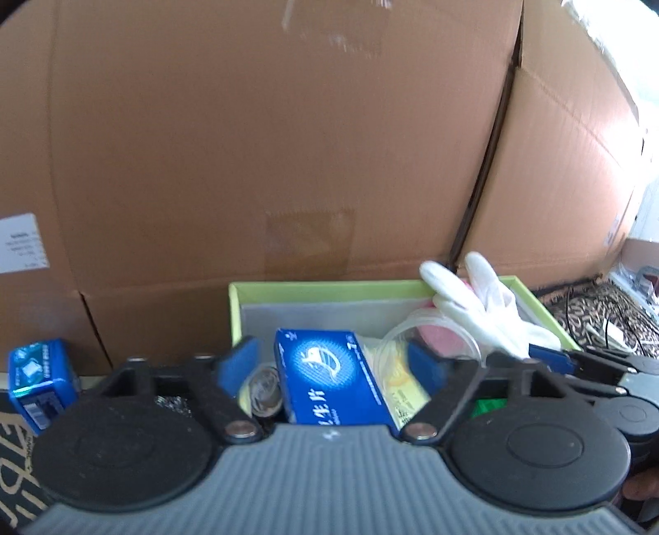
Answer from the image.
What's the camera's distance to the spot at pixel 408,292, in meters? 0.250
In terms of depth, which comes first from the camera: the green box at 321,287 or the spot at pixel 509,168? green box at 321,287
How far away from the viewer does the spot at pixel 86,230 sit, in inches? 5.8
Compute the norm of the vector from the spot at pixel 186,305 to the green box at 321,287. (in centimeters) 10.2
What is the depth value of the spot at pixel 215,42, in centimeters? 12.3
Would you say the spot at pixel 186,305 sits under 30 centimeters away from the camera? Yes.
